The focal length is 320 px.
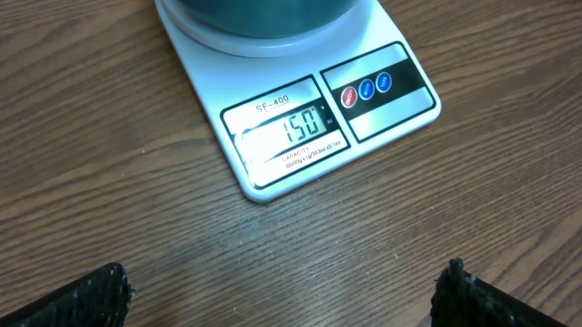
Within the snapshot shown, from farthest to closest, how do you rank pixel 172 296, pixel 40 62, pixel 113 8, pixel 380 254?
pixel 113 8, pixel 40 62, pixel 380 254, pixel 172 296

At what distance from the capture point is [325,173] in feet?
0.678

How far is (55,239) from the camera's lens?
0.188 metres

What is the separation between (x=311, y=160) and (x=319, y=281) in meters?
0.074

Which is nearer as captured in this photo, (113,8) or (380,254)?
(380,254)

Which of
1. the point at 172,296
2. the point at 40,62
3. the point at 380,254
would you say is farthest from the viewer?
the point at 40,62

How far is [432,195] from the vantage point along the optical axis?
0.221m

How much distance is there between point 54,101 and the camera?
0.710 ft

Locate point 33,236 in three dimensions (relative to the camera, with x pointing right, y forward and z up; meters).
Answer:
(-0.152, 0.187, -0.043)

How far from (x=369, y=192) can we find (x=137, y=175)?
152 millimetres

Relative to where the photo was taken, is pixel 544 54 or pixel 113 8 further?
pixel 544 54

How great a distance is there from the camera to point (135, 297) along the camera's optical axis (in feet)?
0.597

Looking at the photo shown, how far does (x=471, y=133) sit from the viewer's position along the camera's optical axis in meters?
0.241

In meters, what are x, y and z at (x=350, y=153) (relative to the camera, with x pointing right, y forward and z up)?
(0.038, 0.209, 0.007)

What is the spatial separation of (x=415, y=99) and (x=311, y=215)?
0.109 m

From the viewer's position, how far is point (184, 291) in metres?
0.186

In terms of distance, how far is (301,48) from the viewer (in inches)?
8.47

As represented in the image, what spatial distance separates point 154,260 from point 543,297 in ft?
0.804

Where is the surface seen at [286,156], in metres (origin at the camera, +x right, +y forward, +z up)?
(-0.003, 0.202, 0.005)

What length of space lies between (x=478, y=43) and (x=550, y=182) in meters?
0.124

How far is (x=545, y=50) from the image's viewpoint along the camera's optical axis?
0.275 m

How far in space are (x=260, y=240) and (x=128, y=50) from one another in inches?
6.63

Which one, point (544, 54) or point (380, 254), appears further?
point (544, 54)
